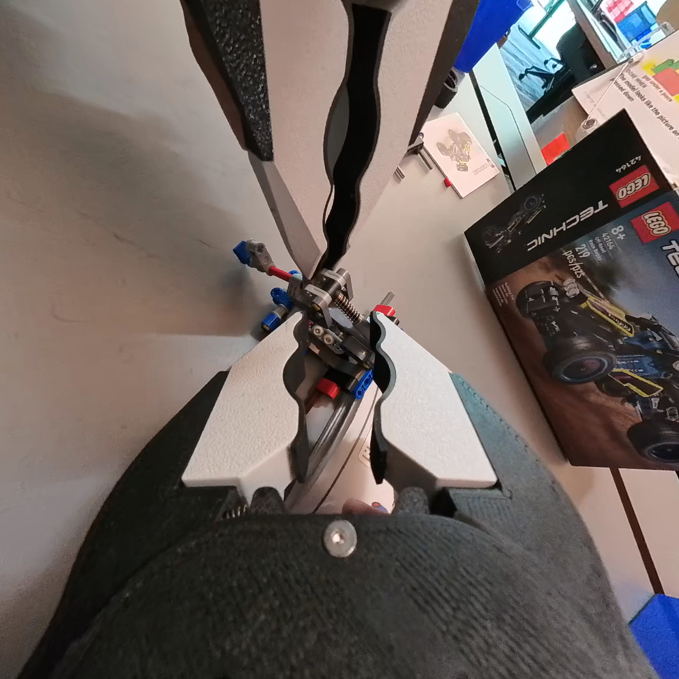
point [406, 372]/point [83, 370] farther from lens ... Point [83, 370]
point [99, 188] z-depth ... 16 cm
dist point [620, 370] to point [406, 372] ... 24 cm
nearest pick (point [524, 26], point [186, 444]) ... Point [186, 444]
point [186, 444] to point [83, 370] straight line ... 10 cm
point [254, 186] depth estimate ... 21 cm
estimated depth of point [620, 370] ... 23 cm
